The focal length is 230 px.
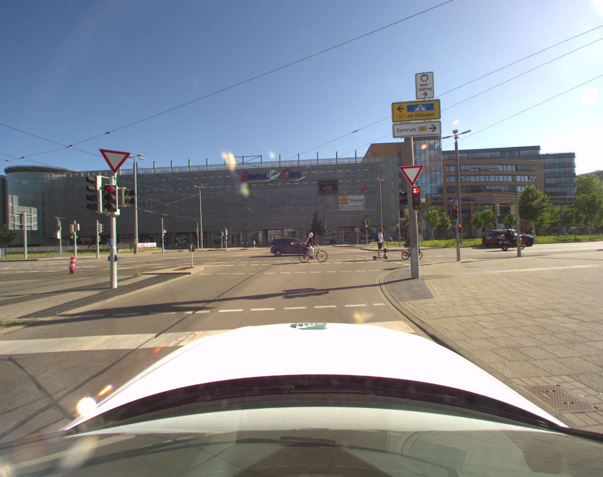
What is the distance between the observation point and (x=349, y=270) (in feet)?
34.5

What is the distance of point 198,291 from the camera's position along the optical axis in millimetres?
6616

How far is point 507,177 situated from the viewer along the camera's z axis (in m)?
68.2

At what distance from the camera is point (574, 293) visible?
4.91 meters

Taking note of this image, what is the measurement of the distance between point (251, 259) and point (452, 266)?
1203 centimetres

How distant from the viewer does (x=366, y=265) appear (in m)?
12.1

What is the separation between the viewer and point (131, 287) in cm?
715

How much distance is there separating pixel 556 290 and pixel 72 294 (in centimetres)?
1237

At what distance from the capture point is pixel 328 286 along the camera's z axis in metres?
7.20

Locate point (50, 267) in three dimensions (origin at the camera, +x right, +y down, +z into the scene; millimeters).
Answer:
(-16480, 1918, 14547)

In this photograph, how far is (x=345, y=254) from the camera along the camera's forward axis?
1897cm

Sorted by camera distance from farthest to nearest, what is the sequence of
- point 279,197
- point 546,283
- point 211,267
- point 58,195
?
1. point 58,195
2. point 279,197
3. point 211,267
4. point 546,283

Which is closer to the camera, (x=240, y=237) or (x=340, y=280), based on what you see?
(x=340, y=280)

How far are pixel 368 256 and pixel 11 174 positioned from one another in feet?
348

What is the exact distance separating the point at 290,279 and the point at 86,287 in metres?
6.49

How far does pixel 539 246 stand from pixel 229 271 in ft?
92.4

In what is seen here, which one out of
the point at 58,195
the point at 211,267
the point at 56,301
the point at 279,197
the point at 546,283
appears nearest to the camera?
the point at 56,301

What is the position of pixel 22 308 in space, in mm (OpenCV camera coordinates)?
(-6278, 1552, 4996)

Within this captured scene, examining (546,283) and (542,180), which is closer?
(546,283)

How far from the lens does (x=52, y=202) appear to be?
6679 cm

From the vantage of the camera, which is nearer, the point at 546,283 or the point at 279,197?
the point at 546,283

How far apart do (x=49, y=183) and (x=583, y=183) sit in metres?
173

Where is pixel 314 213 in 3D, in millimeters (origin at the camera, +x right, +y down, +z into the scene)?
(2533, -6481, 62655)
